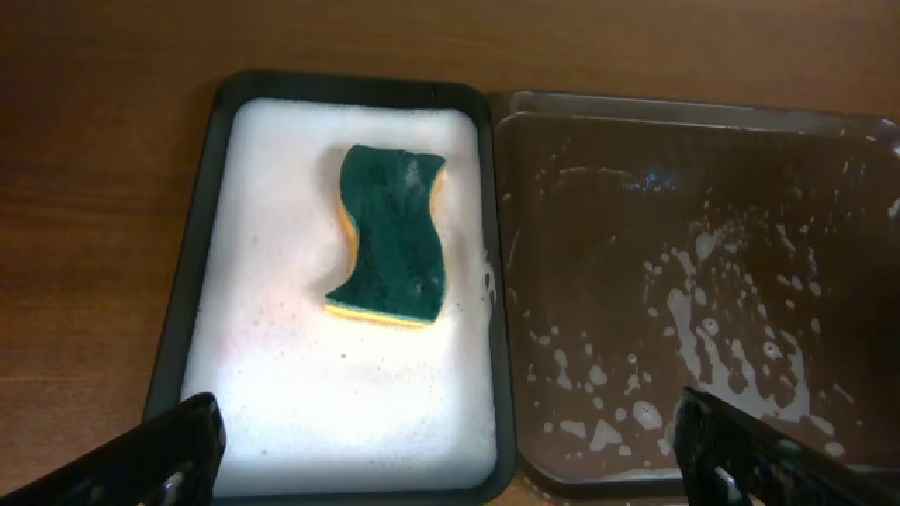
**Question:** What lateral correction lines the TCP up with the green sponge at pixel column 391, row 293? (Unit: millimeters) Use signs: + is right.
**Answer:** -34

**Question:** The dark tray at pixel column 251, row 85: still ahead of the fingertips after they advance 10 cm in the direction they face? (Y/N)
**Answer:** Y.

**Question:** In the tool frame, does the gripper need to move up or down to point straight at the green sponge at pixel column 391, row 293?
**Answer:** down

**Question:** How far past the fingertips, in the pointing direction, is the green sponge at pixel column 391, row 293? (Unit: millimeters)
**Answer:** 157

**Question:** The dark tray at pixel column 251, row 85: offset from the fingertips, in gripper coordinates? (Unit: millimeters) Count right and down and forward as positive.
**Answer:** [-142, -39, 270]

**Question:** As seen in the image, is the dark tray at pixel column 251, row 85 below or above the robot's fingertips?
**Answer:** Above.

